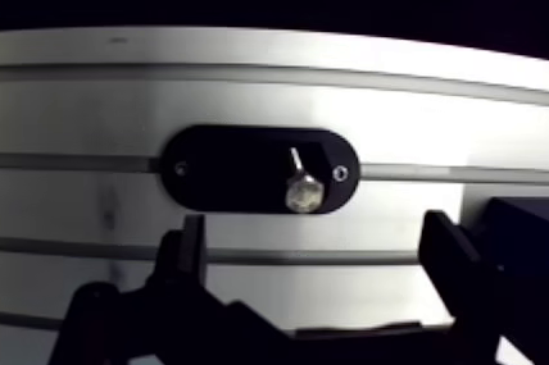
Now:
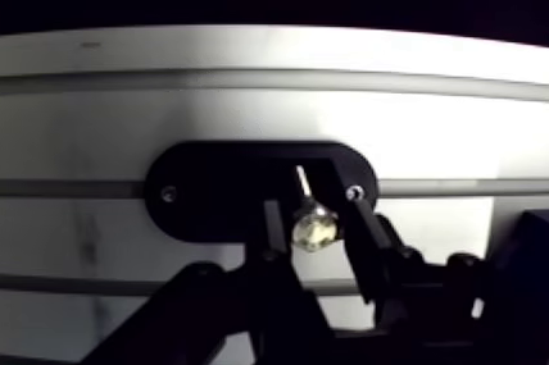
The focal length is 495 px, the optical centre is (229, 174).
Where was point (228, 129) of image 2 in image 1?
[235, 116]
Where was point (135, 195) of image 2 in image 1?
[152, 169]
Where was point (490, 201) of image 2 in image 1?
[460, 187]
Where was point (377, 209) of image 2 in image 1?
[359, 189]
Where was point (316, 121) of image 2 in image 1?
[310, 111]
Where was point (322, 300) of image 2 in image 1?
[310, 269]
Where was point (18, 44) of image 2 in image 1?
[55, 36]
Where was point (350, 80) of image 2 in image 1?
[340, 77]
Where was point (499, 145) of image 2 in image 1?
[470, 138]
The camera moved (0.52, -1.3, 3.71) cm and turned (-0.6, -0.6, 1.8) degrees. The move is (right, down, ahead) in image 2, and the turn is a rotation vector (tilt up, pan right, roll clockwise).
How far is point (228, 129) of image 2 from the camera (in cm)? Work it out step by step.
In image 1: (235, 116)
Lens distortion: small
Corrected for the turn = (235, 116) rotated by (0.6, 0.6, -1.8) degrees = (238, 110)
Shift in y = 110 - 129 = -19 px
Pixels from centre = 110 - 174 = -64 px
Depth = (focal length * move down - pixels from centre * move ahead) / shift = (495 * (-1.3) - (-64) * 3.71) / (-19) = (-643.5 - (-237.44)) / (-19) = -406.06 / (-19) = 21.4 cm
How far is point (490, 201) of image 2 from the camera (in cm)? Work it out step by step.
In image 1: (460, 187)
Lens distortion: too large to triangulate
Depth by eye ≈ 22.6 cm
